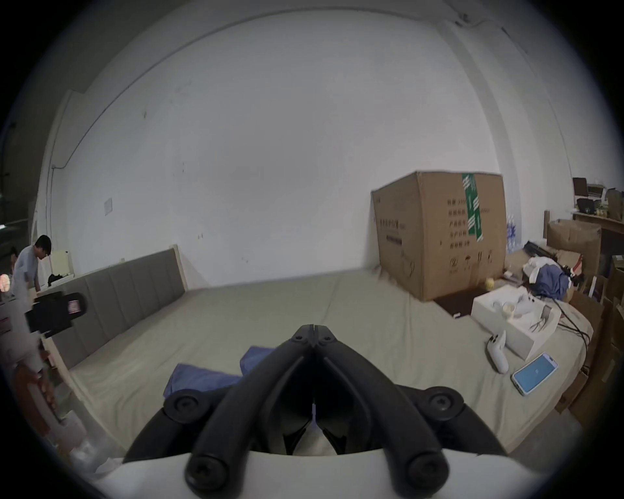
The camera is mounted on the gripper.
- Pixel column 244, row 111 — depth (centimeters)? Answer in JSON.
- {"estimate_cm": 106.4}
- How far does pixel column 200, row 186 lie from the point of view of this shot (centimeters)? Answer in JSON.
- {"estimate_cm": 116.7}
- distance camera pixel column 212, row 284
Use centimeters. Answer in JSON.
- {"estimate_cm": 128.9}
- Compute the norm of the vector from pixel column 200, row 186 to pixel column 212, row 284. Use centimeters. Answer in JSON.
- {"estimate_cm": 74.9}
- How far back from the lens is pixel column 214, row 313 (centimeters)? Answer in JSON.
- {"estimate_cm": 81.4}
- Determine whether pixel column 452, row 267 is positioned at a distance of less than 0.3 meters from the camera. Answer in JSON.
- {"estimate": false}
